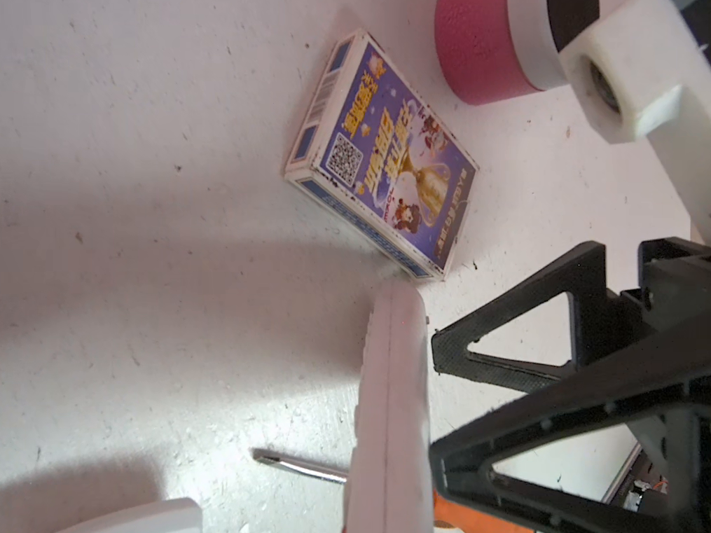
The blue card box at (382,155) has a depth from the camera of 0.193 m.
The estimated depth of the surface at (333,186) from the camera is 0.178 m.
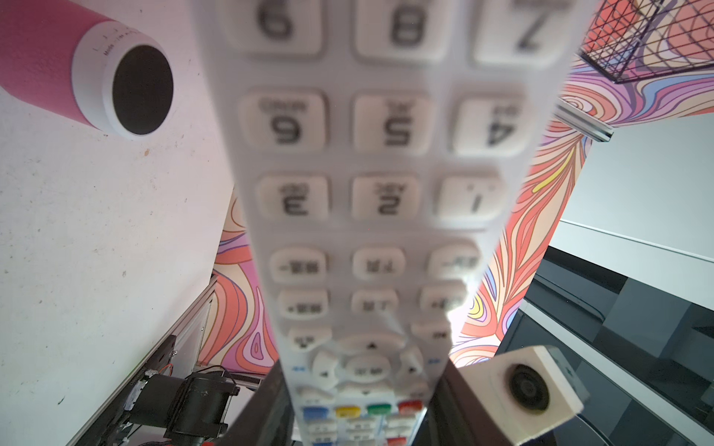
The surface at (136,339) has a depth from the camera of 0.362 m.
The estimated depth of the surface at (231,342) from the camera is 0.737 m.
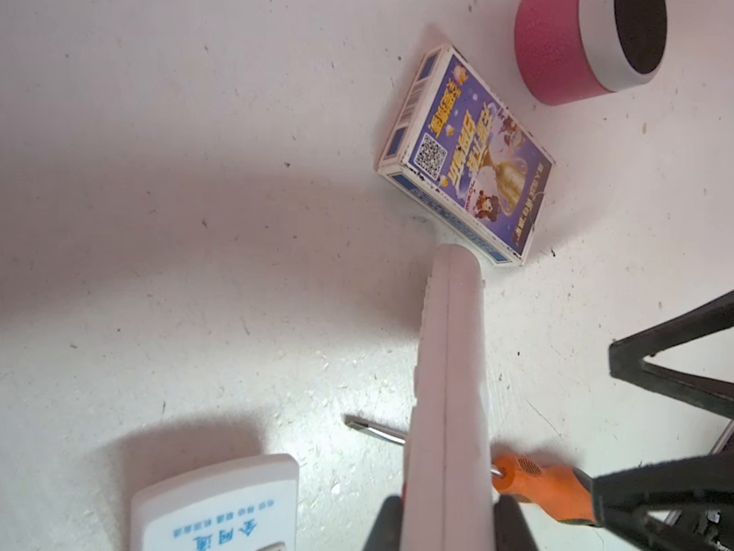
The white remote control at (448,373) has a depth from the camera of 0.113 m.
The estimated depth of the blue card box at (470,160) from the camera is 0.203 m.
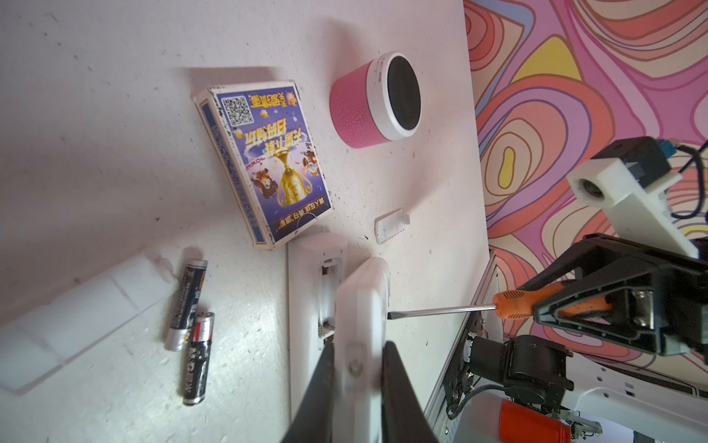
The surface at (127,403) has a depth from the camera of 0.116 m.
The estimated depth of the white remote control at (362,298) from the camera is 0.080 m.
